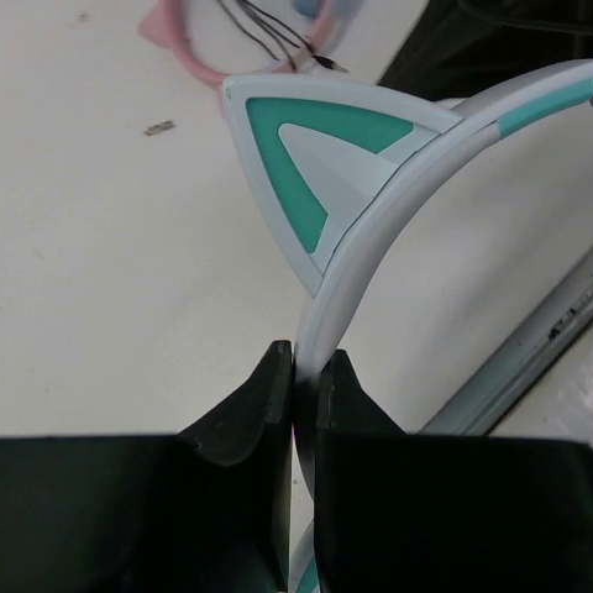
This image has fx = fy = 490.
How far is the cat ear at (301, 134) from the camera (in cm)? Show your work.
Real size ≈ 4.0 cm
Endpoints: (233, 76), (376, 197)
Size in the image = √((376 - 233)² + (197 - 76)²) = 187 px
Distance = focal length × real size / size in the image = 490 × 4.0 / 187 = 10.5 cm
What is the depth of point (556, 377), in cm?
40.3
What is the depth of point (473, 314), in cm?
42.3
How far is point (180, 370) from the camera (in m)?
0.44
